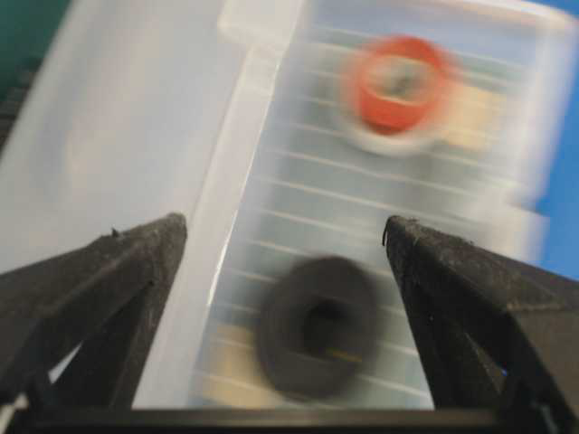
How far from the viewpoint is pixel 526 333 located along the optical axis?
0.290ft

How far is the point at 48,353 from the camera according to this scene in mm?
92

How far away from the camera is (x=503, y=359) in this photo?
0.307 ft

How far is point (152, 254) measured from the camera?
0.460 ft

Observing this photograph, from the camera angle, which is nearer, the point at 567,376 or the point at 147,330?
the point at 567,376

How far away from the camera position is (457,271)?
0.115 meters

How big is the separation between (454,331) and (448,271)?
2.3cm

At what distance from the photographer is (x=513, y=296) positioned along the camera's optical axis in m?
0.100

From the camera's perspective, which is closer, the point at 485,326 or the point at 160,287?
the point at 485,326

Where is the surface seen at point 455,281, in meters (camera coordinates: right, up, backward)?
(0.035, -0.013, -0.113)

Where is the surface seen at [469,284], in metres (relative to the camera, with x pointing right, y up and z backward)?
(0.036, -0.013, -0.107)

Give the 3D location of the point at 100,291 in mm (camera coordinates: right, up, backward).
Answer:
(-34, -15, -111)

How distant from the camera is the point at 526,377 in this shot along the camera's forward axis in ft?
0.289

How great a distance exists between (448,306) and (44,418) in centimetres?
7.9

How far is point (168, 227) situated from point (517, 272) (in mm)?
88

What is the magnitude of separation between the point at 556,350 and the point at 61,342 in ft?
0.261

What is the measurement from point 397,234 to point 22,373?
3.88 inches

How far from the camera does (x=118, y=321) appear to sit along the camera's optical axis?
0.137 metres

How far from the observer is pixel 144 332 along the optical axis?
0.454 ft

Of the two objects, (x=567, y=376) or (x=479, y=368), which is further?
(x=479, y=368)

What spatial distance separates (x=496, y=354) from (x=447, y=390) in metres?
0.031
